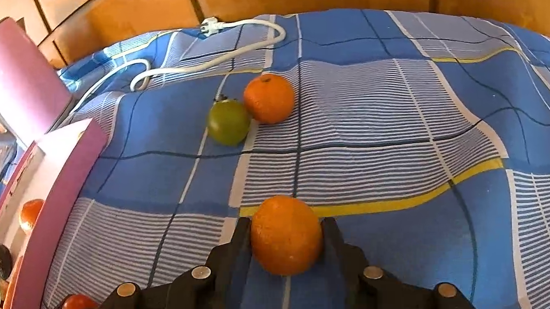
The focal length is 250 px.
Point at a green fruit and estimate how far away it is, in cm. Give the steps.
Location: (228, 119)
Edge pixels: (222, 144), (234, 99)
Span in the image = √((234 − 222)² + (144 − 99)²) = 47 px
Actual span ≈ 3.4 cm
Distance from the camera = focal length × actual span / span in the image = 250 × 3.4 / 47 = 18.1 cm
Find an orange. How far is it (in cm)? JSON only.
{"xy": [285, 229], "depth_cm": 10.4}
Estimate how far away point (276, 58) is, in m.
0.26
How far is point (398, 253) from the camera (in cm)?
11.2
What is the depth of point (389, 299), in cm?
6.2
